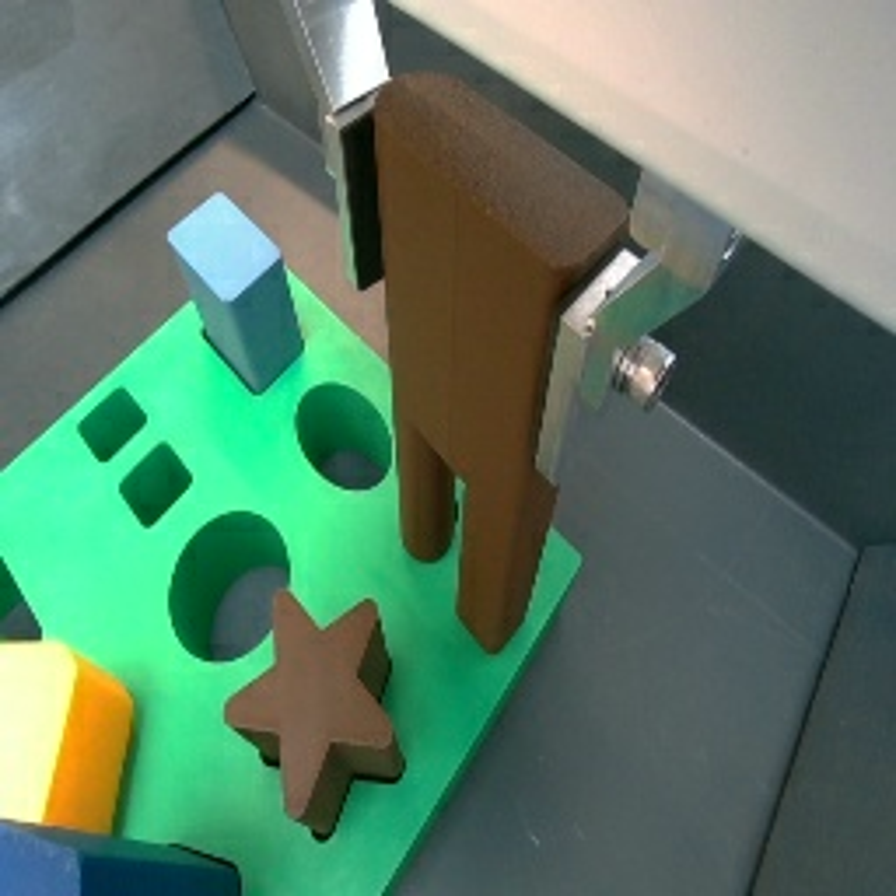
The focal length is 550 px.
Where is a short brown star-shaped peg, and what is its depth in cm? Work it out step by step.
Pixel: (316, 701)
Edge pixels: (233, 724), (379, 703)
Size in the image = sqrt((379 - 233)^2 + (724 - 703)^2) = 148 px
True size: about 4.5 cm
Depth = focal length * true size / size in the image = 550 * 4.5 / 148 = 16.7 cm
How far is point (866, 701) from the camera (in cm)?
24.6
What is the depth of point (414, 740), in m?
0.214
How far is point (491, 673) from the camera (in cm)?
22.4
